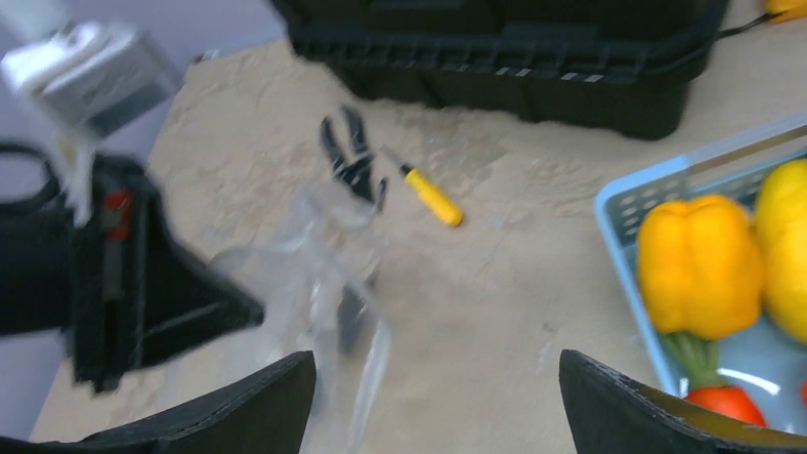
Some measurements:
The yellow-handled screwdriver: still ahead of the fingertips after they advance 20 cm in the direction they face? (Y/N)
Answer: Y
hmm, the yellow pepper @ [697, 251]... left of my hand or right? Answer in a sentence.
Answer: With respect to the fingers, the yellow pepper @ [697, 251] is located on the right.
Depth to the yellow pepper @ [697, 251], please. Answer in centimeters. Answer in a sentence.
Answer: The distance from the camera to the yellow pepper @ [697, 251] comes out to 25.7 cm.
